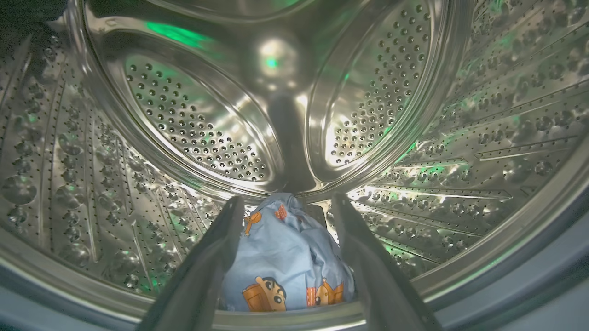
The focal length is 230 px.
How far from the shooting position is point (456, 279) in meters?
0.136

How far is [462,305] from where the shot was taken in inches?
5.05

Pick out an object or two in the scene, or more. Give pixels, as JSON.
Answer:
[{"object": "gasket", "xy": [528, 285]}]

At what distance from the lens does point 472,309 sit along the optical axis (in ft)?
0.405

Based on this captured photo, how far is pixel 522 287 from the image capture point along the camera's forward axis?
104 mm
